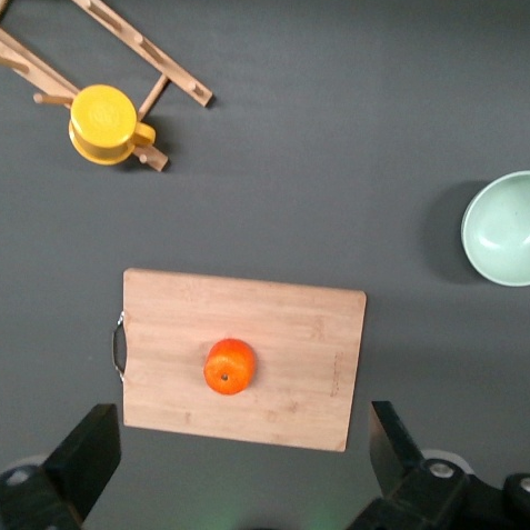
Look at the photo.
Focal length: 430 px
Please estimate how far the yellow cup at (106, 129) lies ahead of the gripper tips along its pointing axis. 31.1cm
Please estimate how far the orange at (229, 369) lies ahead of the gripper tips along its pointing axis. 37.4cm
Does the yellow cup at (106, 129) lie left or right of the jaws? left
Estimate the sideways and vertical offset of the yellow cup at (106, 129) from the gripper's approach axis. 16.9cm left and 18.4cm up
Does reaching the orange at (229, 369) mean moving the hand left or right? left
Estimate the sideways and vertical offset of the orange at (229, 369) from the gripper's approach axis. 4.6cm left and 9.9cm down
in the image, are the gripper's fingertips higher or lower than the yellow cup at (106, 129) lower
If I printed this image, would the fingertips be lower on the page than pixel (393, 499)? no
